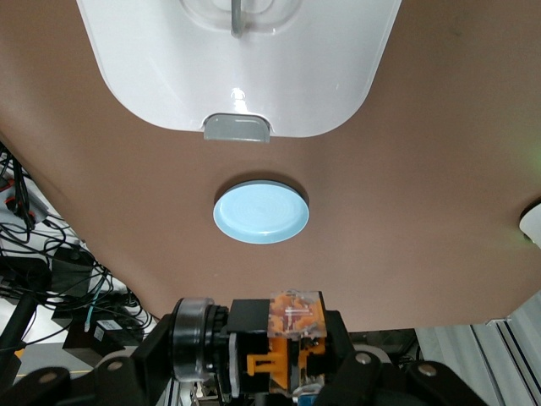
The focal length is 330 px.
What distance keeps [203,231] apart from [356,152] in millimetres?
366

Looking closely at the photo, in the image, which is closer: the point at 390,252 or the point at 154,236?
the point at 154,236

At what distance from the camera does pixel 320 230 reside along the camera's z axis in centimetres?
72.6

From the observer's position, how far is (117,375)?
104 millimetres

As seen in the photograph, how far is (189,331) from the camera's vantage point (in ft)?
0.44

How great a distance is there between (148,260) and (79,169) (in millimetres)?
312

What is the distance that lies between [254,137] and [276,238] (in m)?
0.41

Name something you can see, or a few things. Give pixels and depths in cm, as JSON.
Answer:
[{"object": "switch", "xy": [292, 339], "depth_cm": 12.6}]

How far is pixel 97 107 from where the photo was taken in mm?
476

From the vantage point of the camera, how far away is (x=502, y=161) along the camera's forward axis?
0.58 metres

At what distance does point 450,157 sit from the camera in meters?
0.57

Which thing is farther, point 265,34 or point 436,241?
point 436,241

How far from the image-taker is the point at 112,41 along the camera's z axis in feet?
0.84

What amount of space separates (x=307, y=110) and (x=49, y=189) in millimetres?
543

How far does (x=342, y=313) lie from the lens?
110.1 cm

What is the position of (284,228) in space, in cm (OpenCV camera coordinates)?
(2.6, 5.2, 70.1)

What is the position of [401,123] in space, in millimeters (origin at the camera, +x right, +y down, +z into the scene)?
(201, -127, 510)

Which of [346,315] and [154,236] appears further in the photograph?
[346,315]
